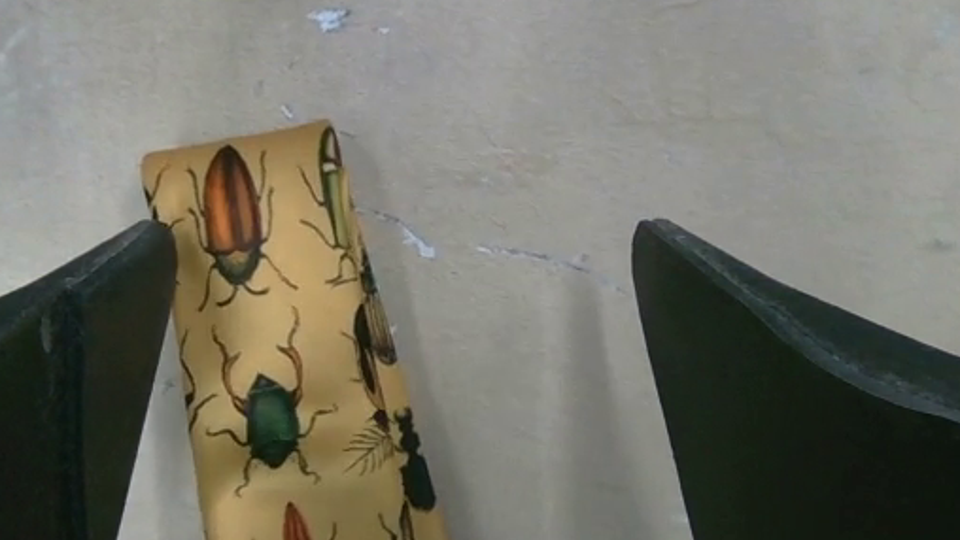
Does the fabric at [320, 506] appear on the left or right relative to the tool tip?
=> left
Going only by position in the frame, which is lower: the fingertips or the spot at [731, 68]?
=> the fingertips
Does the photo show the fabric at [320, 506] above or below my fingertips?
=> below
